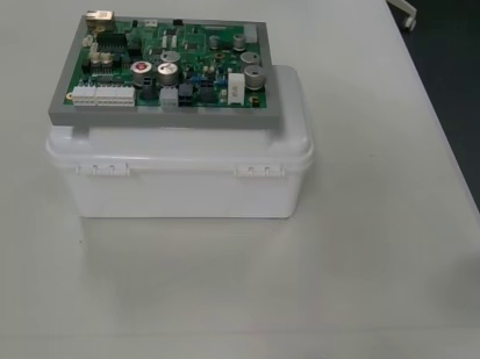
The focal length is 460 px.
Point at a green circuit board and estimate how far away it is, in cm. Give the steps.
Location: (113, 52)
Edges: (75, 61), (259, 64)
Size in the image = sqrt((259 - 75)**2 + (64 - 61)**2) = 184 px
Real size ~ 17.4 cm
Depth = focal length * real size / size in the image = 460 * 17.4 / 184 = 43.5 cm
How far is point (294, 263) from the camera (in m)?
0.485
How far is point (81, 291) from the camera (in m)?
0.442
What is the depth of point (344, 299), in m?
0.463
